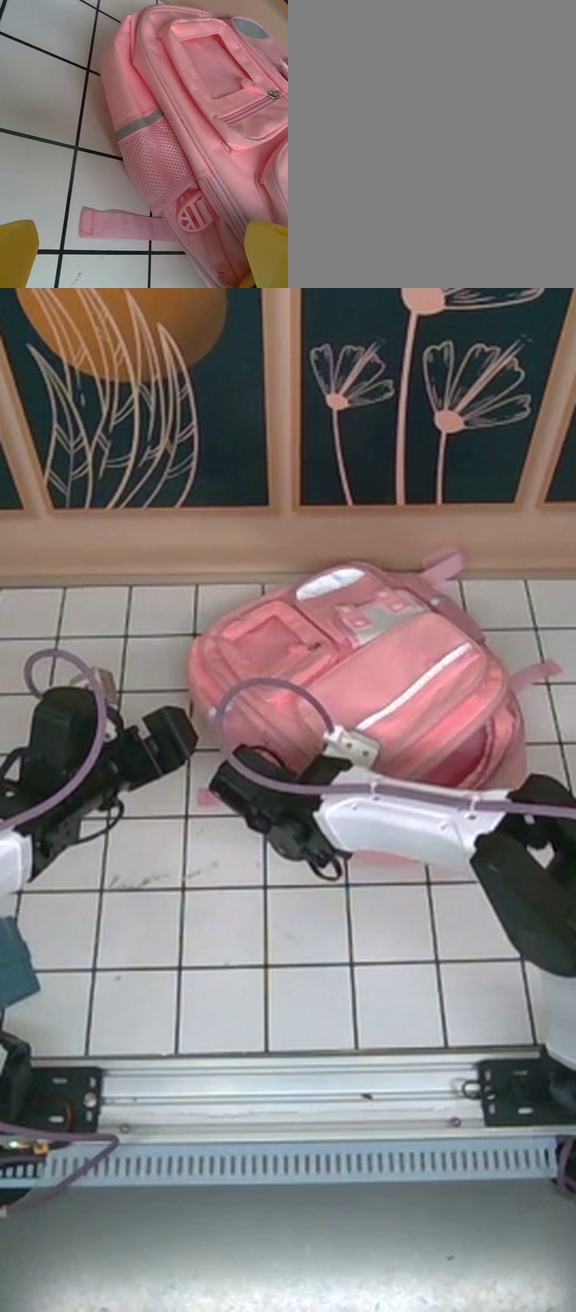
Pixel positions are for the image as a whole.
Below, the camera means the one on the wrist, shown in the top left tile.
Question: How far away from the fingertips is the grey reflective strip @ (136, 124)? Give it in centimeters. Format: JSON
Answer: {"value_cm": 13.7}

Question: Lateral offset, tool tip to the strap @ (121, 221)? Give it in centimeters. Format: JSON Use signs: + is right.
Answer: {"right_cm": -2.0}

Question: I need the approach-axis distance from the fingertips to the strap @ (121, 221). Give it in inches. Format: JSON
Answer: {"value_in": 4.8}

